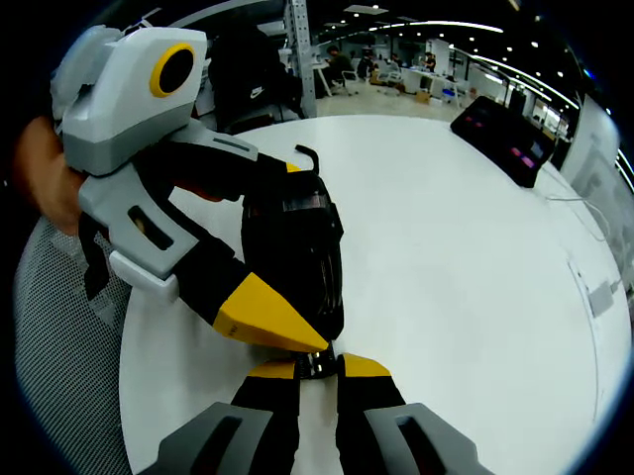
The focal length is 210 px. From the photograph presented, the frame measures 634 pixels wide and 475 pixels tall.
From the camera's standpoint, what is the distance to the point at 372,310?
143 mm

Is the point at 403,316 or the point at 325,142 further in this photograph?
the point at 325,142

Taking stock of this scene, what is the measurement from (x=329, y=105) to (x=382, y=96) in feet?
3.660

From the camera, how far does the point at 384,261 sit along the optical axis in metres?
0.166

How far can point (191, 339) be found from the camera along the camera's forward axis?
136 mm

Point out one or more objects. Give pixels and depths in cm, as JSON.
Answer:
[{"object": "tape measure", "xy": [293, 246], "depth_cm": 8.5}]

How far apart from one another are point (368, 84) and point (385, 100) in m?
0.915

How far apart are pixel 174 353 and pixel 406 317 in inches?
7.28

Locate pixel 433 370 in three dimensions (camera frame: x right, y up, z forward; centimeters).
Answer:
(7.9, -8.1, 11.2)

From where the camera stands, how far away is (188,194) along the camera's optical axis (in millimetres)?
259

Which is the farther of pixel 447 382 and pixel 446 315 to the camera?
pixel 446 315

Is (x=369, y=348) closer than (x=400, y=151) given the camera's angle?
Yes

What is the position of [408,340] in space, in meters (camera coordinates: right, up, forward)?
(0.062, -0.062, 0.127)

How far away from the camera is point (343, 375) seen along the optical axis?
0.082 metres

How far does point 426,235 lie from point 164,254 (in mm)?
199

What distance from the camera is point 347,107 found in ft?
8.113

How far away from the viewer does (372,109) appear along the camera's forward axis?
7.786ft

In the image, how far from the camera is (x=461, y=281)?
0.149 meters
